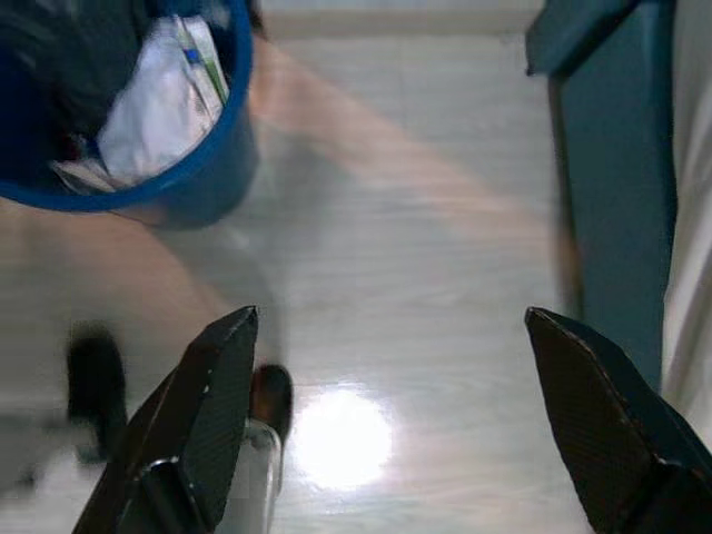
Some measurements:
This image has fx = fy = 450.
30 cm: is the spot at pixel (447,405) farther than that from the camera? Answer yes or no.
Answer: yes
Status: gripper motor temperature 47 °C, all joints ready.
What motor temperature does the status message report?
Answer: The status message reports a gripper motor temperature of 47 °C.
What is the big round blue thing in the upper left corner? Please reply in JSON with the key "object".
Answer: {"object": "bin"}
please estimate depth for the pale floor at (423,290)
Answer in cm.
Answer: 61.2
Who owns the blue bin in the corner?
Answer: I can't tell who owns the bin from a photo.
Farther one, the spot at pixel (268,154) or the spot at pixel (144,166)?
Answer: spot at pixel (268,154)
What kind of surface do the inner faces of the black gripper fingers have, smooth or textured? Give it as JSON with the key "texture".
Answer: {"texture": "textured"}
